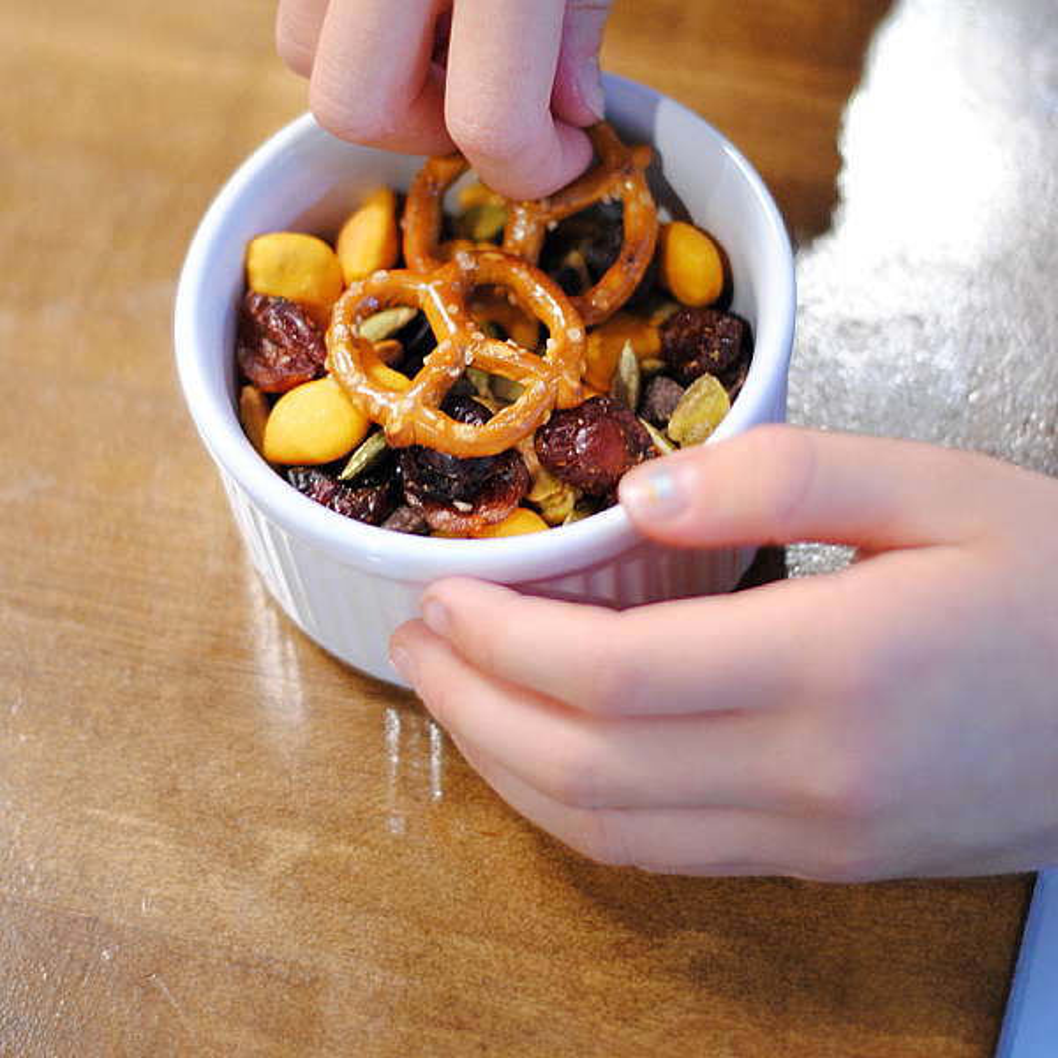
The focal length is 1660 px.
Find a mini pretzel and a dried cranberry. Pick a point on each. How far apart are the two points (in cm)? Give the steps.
Mini pretzel: at (459, 353), depth ≈ 24.6 cm
Dried cranberry: at (462, 478), depth ≈ 24.0 cm
Offset across the image ≈ 1.9 cm
Depth offset = 24.6 - 24.0 = 0.6 cm
Total distance = √(offset across the image² + depth offset²) = √(1.9² + 0.6²) = 2.0 cm
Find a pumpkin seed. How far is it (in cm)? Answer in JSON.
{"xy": [699, 411], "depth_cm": 25.0}
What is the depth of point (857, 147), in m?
0.32
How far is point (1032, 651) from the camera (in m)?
0.21
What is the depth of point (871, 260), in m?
0.31
